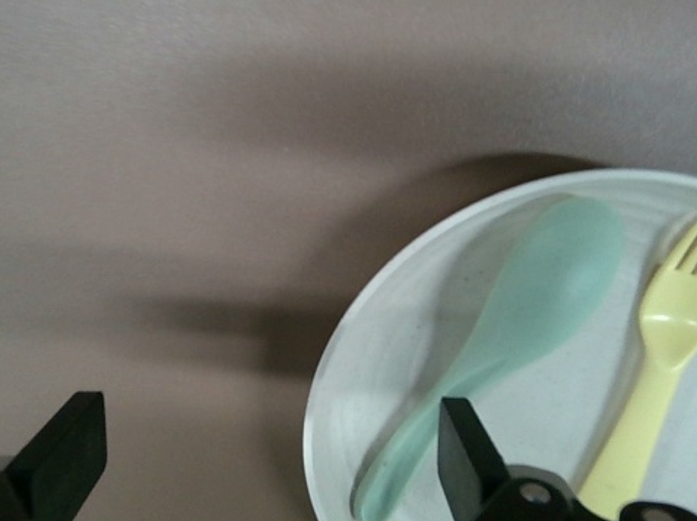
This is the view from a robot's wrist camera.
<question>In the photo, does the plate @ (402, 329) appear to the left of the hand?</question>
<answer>no</answer>
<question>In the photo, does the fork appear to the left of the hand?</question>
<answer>no</answer>
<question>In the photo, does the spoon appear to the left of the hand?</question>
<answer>no</answer>
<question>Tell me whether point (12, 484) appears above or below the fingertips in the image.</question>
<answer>below</answer>
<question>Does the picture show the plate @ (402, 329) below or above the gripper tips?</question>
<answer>above</answer>
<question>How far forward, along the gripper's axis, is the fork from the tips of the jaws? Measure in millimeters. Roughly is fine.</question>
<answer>41</answer>
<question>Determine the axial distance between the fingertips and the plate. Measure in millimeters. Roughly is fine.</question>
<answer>51</answer>
